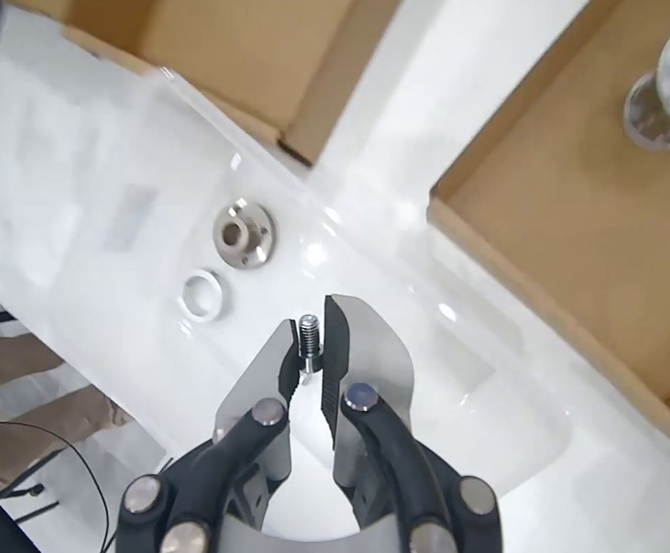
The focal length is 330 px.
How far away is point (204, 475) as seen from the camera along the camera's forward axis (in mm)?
65

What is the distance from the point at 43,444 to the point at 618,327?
1.132 meters

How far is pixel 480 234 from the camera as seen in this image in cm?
23.9

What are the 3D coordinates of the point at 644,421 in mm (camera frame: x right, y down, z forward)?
(217, 101, 222)

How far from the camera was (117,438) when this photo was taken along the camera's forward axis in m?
1.108

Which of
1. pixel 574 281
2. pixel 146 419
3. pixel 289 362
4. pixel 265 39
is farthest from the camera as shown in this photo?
pixel 146 419

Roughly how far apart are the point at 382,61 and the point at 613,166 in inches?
6.73

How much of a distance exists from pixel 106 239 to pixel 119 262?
0.029m

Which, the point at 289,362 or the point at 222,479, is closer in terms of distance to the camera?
the point at 222,479

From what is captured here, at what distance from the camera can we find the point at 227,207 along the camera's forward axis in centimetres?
28.6

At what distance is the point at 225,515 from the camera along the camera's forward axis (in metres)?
0.059

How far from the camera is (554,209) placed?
0.225m

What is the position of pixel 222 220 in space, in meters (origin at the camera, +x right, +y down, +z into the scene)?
(-0.096, -0.044, 0.282)

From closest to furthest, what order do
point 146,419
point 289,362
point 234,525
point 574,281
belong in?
1. point 234,525
2. point 289,362
3. point 574,281
4. point 146,419

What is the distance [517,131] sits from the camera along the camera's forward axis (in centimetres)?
22.8

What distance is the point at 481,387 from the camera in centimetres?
25.3

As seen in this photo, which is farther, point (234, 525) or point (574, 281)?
point (574, 281)

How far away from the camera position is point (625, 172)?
0.697 ft

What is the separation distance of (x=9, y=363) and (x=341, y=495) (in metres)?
1.001

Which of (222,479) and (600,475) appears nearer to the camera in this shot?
(222,479)

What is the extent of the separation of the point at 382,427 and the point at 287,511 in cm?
30.4

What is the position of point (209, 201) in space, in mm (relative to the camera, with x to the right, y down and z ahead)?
(-113, -64, 299)

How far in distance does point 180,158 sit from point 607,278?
1.141 feet
